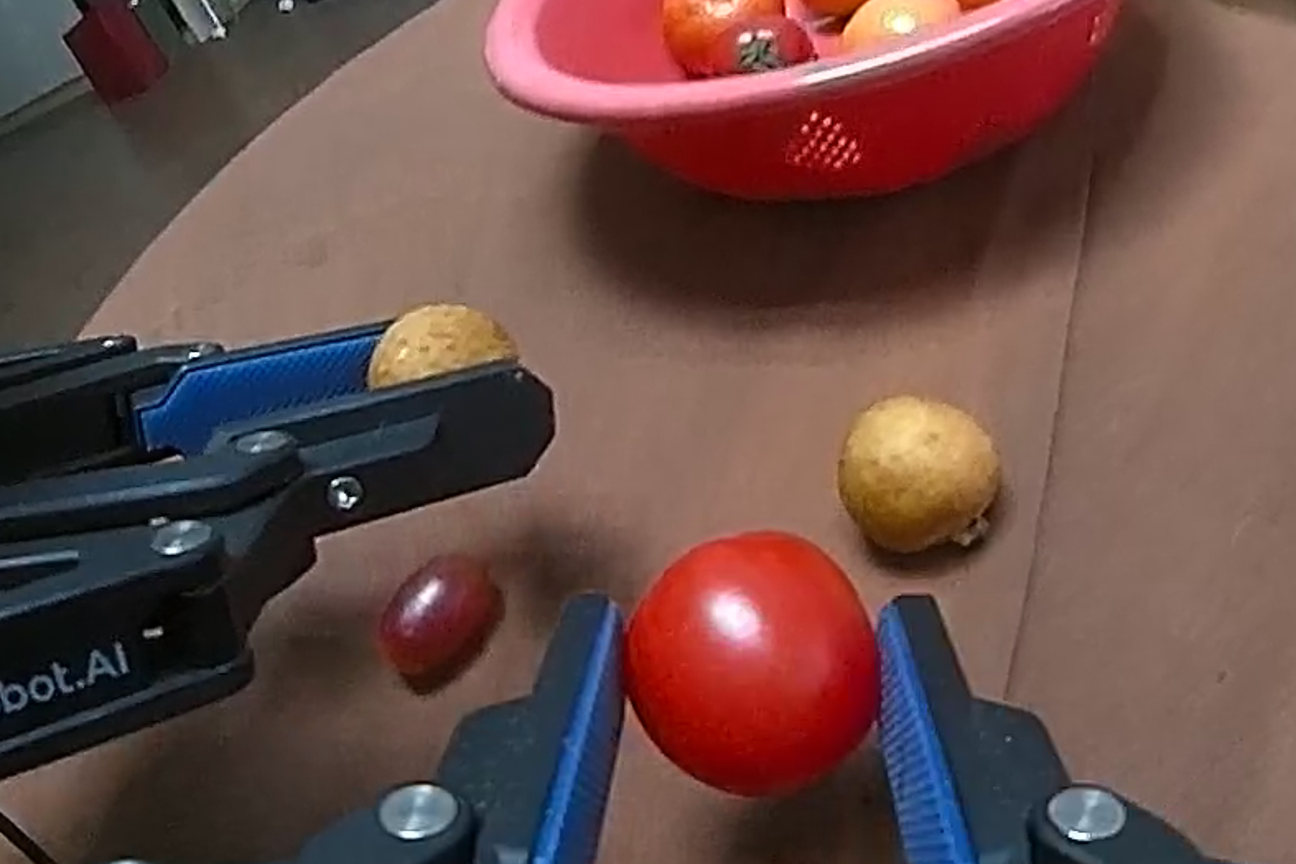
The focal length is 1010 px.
In camera-relative terms, what left/right, up/down and forward/back movement carries the small red oval fruit at 445,611 to the position of the dark fruit at 728,46? I need it in centimetres. Answer: right by 5.3 cm / up by 13.6 cm / forward by 8.7 cm
Considering only the image's vertical axis, to reach the dark fruit at 728,46, which way does the red tomato at 746,649 need to move? Answer: up
In terms of width, is the red tomato at 746,649 larger than 4 cm? Yes or no? Answer: no
